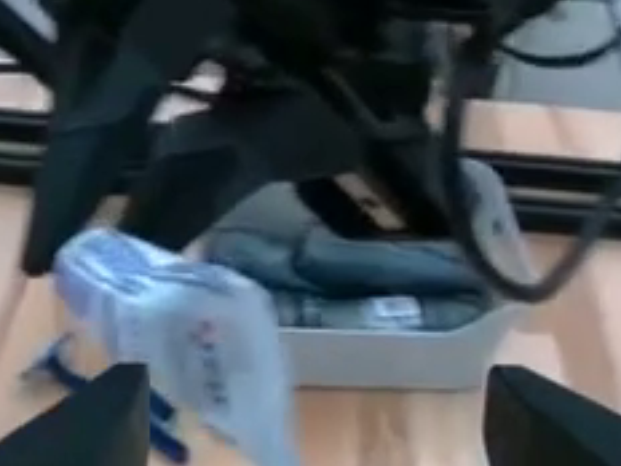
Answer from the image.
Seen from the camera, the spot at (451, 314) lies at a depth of 53.0 cm.
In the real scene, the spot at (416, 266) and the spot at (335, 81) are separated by 32.4 cm, point to point.
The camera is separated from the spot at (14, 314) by 55.1 cm.
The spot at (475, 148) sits 73.6 cm from the camera.
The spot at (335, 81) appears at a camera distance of 23.4 cm.
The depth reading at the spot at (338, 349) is 49.9 cm.
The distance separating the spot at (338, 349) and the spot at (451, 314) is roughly 7.7 cm.
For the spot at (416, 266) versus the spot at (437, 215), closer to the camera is the spot at (437, 215).
